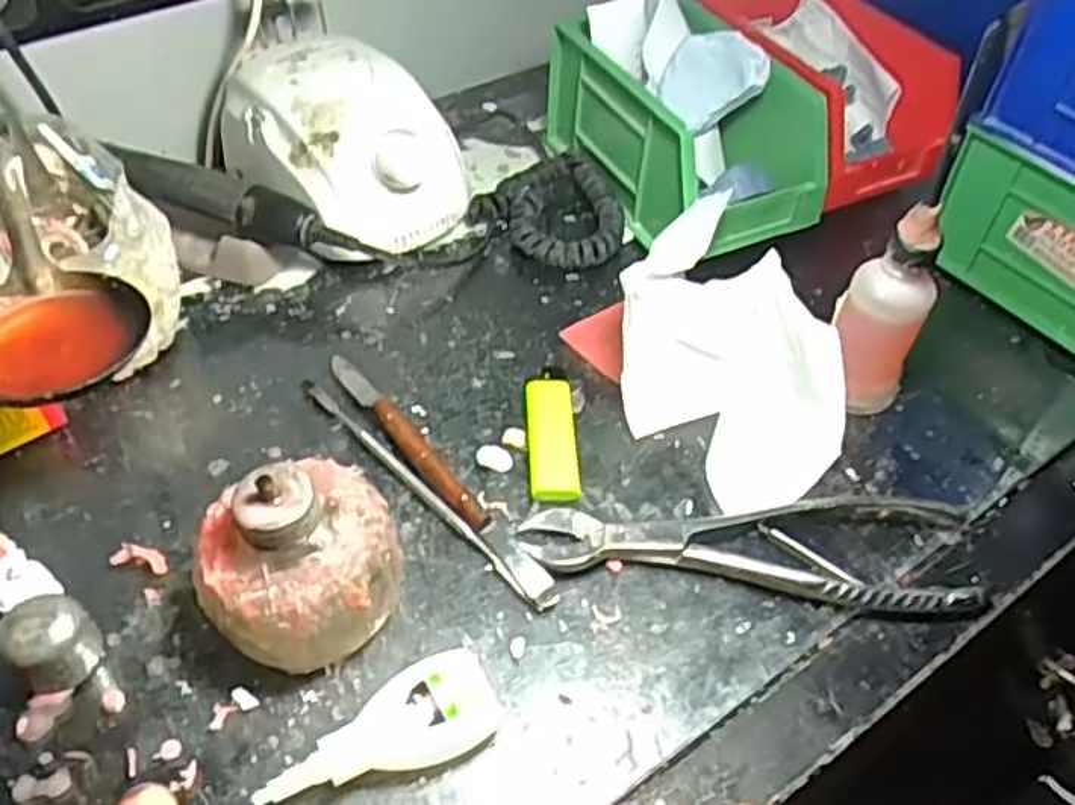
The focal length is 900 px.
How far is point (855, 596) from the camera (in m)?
0.389
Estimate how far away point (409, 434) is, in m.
0.422
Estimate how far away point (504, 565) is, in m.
0.410
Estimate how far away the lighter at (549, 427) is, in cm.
43.3
